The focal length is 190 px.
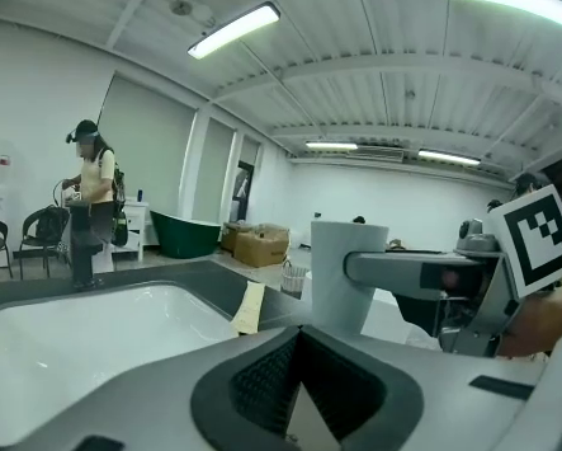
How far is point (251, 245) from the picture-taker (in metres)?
3.10

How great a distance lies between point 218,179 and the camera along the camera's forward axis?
3.90m

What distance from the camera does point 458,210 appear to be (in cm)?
339.8

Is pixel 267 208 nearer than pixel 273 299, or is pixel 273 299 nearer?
pixel 273 299

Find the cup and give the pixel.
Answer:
[331, 292]

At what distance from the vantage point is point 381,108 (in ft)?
8.66

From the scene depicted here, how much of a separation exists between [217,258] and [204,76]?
303.0 centimetres

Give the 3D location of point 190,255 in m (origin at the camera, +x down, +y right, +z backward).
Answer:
(0.472, -1.435, -2.890)

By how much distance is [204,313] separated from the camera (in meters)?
0.38

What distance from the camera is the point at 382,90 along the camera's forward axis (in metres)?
2.22

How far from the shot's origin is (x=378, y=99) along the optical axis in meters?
2.44

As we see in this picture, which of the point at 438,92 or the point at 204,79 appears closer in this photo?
the point at 438,92

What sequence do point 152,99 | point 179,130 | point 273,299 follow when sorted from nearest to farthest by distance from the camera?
point 273,299 → point 152,99 → point 179,130

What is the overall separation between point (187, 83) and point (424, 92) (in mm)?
3491

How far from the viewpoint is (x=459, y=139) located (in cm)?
237.6

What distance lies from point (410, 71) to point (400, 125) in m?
1.62

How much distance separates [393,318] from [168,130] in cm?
382.0

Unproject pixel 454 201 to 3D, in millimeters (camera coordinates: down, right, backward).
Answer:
(-618, 3999, -3449)
